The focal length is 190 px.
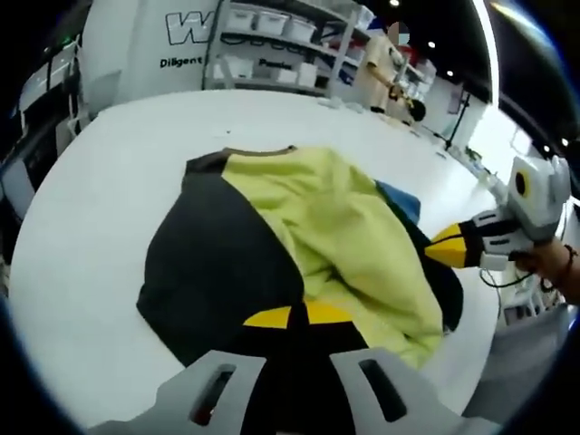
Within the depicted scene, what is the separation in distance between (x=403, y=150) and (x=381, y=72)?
1.025 metres

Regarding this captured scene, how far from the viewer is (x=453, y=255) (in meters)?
0.138

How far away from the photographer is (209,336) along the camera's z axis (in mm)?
101

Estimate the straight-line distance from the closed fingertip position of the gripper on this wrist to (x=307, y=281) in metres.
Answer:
0.028

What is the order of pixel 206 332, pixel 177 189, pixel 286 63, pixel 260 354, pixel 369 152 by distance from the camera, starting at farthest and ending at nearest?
1. pixel 286 63
2. pixel 369 152
3. pixel 177 189
4. pixel 206 332
5. pixel 260 354

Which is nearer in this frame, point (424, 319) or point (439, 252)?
point (424, 319)

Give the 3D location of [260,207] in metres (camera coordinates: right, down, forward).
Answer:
(-0.034, -0.009, 0.193)

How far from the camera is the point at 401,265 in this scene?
0.126 metres

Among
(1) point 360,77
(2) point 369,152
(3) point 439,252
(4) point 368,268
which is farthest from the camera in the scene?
(1) point 360,77

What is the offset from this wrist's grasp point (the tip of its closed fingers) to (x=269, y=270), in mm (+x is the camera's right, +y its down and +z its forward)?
(-15, -12, 11)

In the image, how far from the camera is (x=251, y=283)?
0.417ft

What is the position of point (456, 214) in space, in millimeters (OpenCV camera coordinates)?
(417, -7, 362)

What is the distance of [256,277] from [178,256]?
63 mm

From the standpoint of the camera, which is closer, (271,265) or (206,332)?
(206,332)

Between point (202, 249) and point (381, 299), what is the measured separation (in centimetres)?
14.1

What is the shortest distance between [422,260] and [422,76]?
513.0 cm

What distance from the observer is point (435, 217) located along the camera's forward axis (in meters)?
0.312

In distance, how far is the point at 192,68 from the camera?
4.979ft

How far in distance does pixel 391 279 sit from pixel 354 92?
58.03 inches

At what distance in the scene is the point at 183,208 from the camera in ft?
0.502

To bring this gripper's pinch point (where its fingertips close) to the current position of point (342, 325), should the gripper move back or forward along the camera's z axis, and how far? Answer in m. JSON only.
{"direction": "back", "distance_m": 0.048}

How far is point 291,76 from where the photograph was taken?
185.1 centimetres

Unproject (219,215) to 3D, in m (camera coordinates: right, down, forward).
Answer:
(-0.061, -0.001, 0.151)

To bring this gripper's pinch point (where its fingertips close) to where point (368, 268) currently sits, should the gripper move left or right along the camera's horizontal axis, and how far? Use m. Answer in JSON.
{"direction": "right", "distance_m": 0.058}

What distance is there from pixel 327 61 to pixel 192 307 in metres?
3.223

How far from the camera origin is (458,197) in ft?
1.529

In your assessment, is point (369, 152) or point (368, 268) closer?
point (368, 268)
